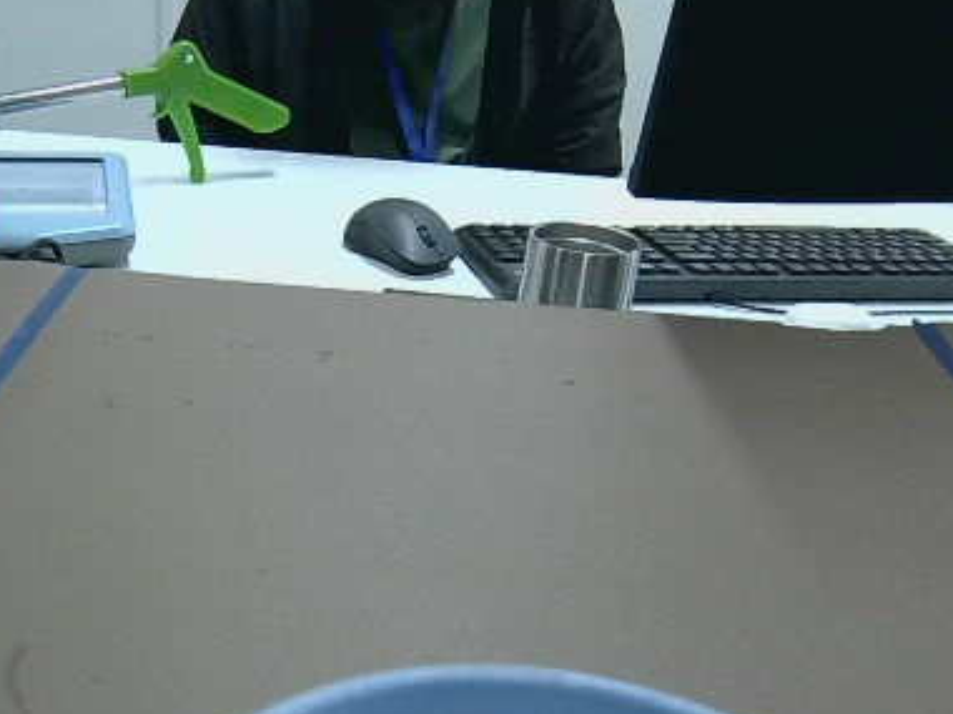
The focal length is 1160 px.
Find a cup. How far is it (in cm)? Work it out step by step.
Location: (575, 264)
Edges: (526, 260), (636, 271)
Apparent span = √((636 − 526)² + (271 − 260)²) = 111 px
Physical span ≈ 5.4 cm
Depth = focal length × physical span ÷ apparent span = 1160 × 5.4 ÷ 111 = 56.4 cm
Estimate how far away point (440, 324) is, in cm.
52.3
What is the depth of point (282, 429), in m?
0.423
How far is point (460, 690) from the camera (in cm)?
19.3
